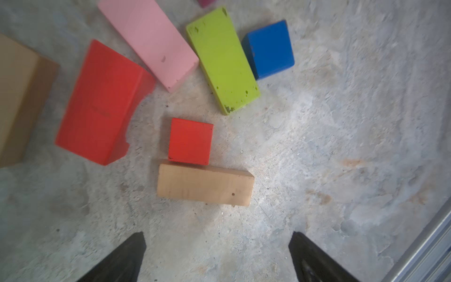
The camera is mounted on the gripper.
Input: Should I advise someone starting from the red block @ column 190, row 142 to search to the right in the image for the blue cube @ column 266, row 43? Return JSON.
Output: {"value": "yes"}
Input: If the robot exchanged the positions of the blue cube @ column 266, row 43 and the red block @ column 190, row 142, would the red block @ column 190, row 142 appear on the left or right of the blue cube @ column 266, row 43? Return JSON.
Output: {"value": "right"}
